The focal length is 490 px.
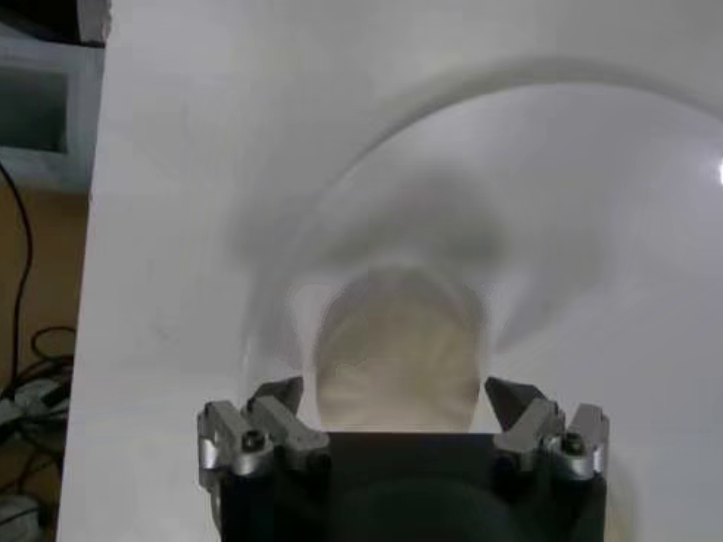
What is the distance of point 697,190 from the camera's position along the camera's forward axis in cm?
23.4

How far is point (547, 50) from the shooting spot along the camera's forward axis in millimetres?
247

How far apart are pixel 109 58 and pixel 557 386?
0.930ft

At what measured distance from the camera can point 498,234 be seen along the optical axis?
0.790ft

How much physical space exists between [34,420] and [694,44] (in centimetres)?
84.1

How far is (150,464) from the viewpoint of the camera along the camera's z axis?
0.825ft

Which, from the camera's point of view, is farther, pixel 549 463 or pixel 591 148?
pixel 591 148

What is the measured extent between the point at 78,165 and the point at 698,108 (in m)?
0.84

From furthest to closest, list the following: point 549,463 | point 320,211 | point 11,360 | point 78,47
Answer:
point 11,360, point 78,47, point 320,211, point 549,463

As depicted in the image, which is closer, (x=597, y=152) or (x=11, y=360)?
(x=597, y=152)

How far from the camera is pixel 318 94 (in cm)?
24.8

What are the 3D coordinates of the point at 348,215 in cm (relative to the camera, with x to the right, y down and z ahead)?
(-0.6, -2.6, 23.2)

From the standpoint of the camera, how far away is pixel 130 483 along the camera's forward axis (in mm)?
252

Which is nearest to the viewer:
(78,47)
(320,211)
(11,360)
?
(320,211)

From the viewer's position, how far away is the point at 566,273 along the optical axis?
242mm

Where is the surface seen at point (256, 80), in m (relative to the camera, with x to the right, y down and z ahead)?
(-0.053, -0.096, 0.248)

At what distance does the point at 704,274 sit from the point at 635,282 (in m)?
0.04

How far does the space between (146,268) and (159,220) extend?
2.6 cm

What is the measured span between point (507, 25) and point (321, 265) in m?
0.15

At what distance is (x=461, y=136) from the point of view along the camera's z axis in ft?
0.76

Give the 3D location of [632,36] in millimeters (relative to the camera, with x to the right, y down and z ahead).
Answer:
(140, -121, 248)

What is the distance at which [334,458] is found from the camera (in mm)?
155

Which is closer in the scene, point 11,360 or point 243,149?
point 243,149
